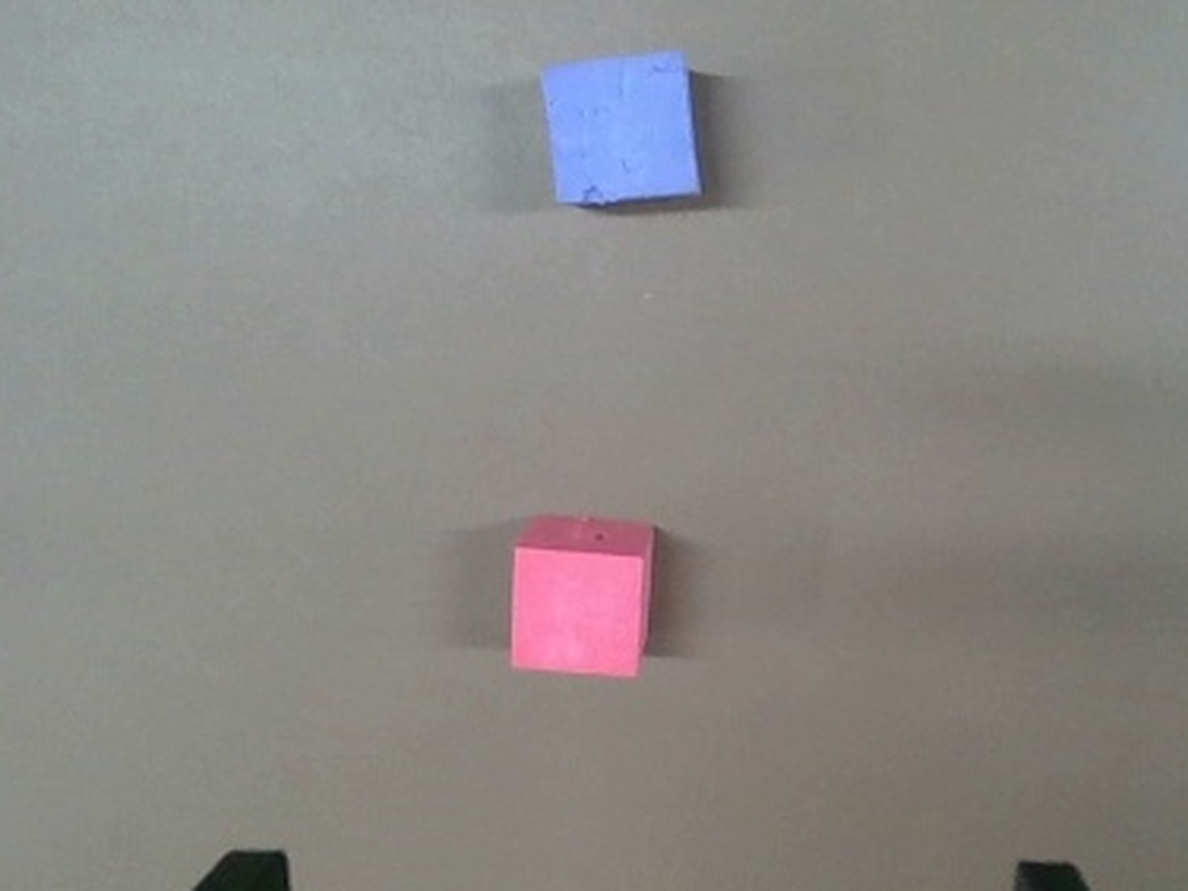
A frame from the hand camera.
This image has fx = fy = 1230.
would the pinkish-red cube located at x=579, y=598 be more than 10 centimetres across no
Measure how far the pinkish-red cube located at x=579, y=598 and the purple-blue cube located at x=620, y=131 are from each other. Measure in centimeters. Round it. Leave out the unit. 21
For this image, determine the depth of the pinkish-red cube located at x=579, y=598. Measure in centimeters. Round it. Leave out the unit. 57
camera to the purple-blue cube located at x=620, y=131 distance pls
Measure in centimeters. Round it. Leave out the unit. 53
